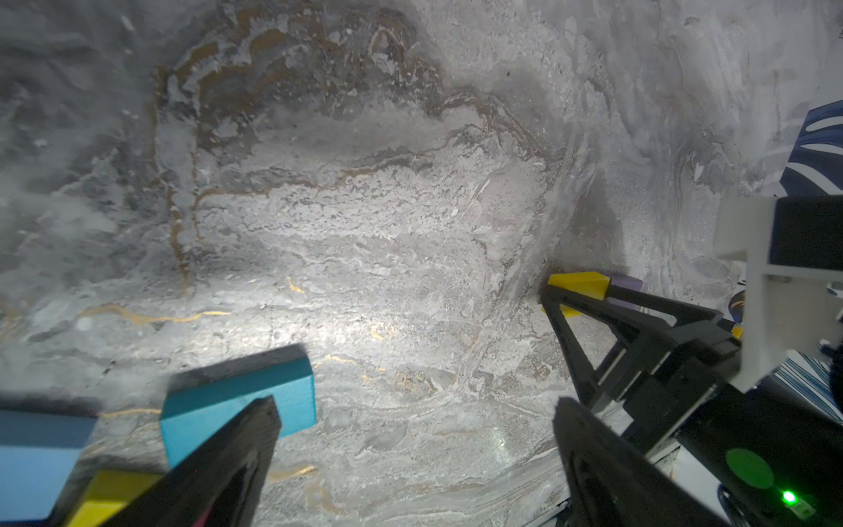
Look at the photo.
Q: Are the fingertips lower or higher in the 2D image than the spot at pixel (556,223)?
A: Lower
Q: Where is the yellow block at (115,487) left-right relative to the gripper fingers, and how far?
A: 4.8 inches left
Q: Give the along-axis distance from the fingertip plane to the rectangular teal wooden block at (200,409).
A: Approximately 0.7 inches
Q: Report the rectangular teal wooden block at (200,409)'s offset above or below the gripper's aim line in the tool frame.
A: 0.9 inches down
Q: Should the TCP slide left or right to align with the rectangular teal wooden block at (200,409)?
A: Left
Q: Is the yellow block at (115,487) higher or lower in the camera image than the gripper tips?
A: Lower
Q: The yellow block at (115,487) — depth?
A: Approximately 4.7 inches
